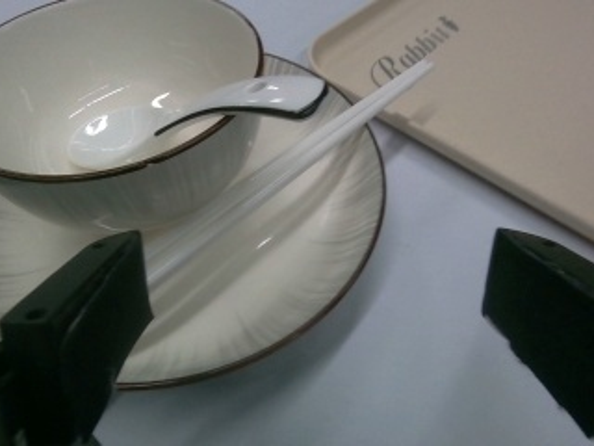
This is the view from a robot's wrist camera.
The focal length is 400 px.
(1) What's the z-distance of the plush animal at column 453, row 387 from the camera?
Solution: I can't answer that: there isn't a plush animal in the photo.
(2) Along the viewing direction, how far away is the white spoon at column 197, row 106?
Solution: About 13 cm from the camera.
